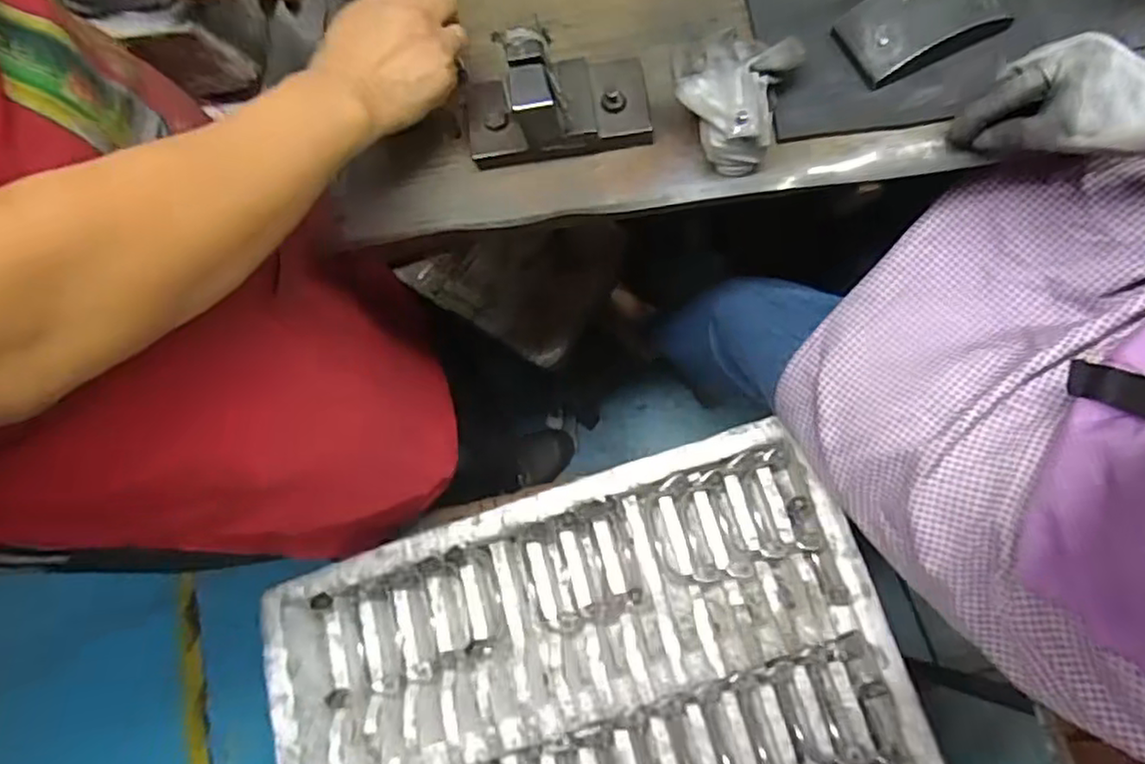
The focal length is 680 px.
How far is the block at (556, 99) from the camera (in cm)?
47.6
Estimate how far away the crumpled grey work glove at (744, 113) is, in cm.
47.6
